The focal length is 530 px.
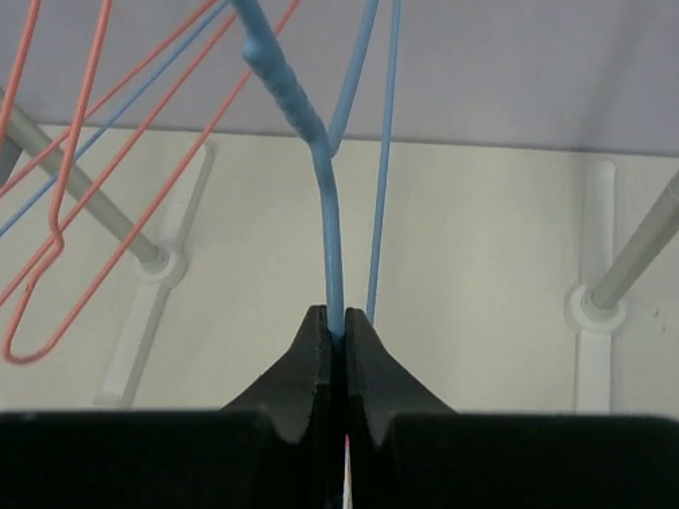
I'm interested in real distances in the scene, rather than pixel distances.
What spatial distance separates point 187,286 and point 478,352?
1.165 feet

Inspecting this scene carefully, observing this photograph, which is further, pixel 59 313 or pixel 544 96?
pixel 59 313

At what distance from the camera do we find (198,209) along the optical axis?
70.4cm

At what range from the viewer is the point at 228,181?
0.716 m

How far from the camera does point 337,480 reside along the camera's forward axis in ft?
0.318

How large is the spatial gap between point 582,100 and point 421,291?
10.90 inches

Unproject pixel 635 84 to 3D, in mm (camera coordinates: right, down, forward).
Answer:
(308, -178, 541)

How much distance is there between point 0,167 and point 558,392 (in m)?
0.841

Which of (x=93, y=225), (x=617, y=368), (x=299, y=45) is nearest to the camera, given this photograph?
(x=617, y=368)

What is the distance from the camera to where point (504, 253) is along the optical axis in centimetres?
60.8

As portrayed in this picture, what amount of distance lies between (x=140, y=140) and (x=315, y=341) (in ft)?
2.437

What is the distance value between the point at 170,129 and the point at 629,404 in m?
0.680

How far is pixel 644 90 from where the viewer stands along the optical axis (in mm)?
546

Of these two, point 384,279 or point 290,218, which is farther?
point 290,218

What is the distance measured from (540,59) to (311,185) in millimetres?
309

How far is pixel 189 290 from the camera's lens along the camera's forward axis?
65.3 centimetres

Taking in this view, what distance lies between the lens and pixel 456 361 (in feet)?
1.849

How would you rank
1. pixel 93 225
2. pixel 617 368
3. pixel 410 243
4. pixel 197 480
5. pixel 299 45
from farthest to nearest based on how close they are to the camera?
pixel 93 225 → pixel 410 243 → pixel 299 45 → pixel 617 368 → pixel 197 480

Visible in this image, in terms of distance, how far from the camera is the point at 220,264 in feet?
2.171

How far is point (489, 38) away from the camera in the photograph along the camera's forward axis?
0.523m

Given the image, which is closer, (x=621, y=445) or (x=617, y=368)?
(x=621, y=445)

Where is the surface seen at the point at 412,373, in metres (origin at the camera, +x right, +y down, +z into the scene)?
(0.079, 0.128, 0.566)

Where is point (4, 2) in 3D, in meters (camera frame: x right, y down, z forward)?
(-0.382, -0.288, 0.597)
